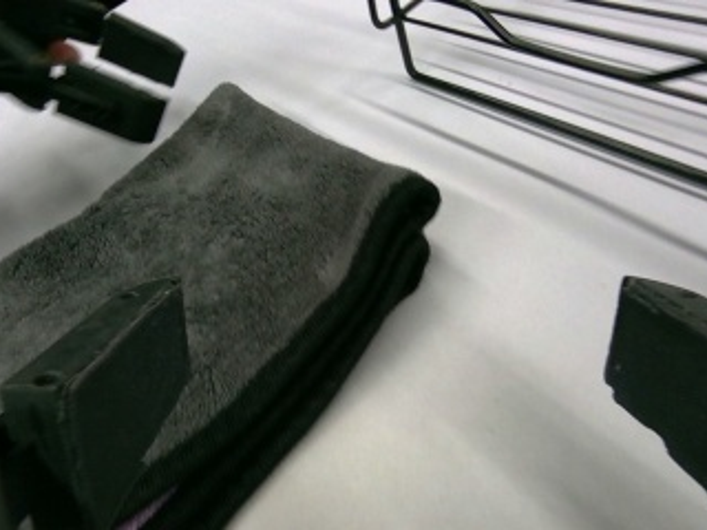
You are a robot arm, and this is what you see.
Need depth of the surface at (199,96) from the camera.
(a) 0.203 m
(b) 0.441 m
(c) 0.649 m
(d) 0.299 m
(d) 0.299 m
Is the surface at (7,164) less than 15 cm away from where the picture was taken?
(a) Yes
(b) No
(b) No
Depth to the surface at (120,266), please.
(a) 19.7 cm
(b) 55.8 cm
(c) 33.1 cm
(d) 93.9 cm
(a) 19.7 cm
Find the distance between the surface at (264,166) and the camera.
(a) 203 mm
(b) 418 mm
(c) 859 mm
(a) 203 mm
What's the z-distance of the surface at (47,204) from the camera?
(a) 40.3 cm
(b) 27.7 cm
(b) 27.7 cm
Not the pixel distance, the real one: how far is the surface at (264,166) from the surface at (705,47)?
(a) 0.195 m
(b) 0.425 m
(a) 0.195 m
